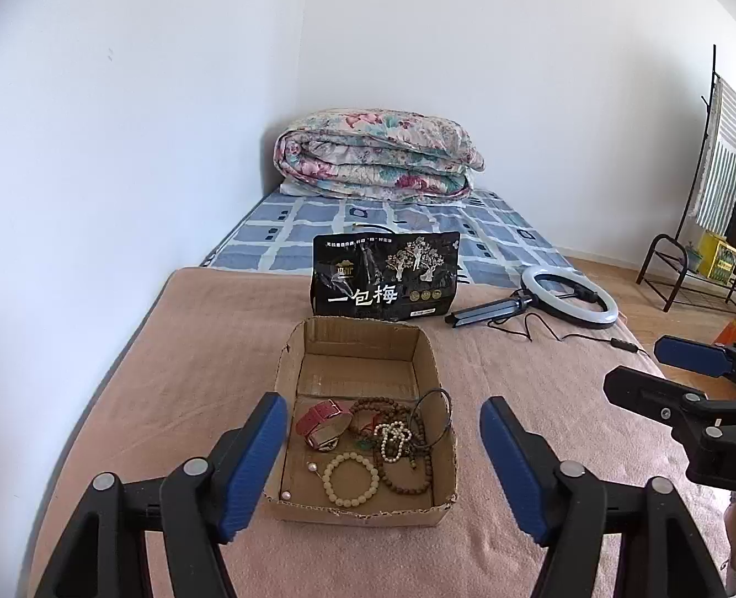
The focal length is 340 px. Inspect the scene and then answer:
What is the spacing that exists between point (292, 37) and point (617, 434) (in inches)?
65.32

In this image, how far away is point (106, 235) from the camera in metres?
0.38

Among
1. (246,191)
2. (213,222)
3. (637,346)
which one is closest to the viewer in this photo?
(637,346)

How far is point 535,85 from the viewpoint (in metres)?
1.34

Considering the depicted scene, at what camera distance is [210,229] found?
0.76 m

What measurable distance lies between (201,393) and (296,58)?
4.869ft

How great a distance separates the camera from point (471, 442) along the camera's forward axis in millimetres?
366

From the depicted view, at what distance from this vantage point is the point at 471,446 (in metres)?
0.36

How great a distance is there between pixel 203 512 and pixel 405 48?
1.75 m

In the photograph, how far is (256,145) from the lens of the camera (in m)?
1.00

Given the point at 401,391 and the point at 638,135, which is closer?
the point at 401,391

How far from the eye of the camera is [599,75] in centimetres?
125.4

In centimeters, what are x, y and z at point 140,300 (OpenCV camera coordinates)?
(-38.8, -0.1, 48.6)

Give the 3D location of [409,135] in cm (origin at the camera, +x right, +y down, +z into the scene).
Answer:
(13.4, -55.1, 104.7)

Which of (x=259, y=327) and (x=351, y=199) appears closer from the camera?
(x=259, y=327)

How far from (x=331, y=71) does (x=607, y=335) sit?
152.2 centimetres

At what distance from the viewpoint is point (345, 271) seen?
500mm

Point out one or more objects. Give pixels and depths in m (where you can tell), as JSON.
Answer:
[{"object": "red strap watch", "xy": [320, 415], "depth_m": 0.317}, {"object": "cream bead bracelet", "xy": [351, 480]}, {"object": "black snack bag", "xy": [383, 284], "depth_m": 0.528}, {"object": "folded floral quilt", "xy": [379, 158], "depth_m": 1.117}, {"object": "open cardboard box", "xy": [362, 511]}, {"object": "dark thin hoop", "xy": [435, 405]}]
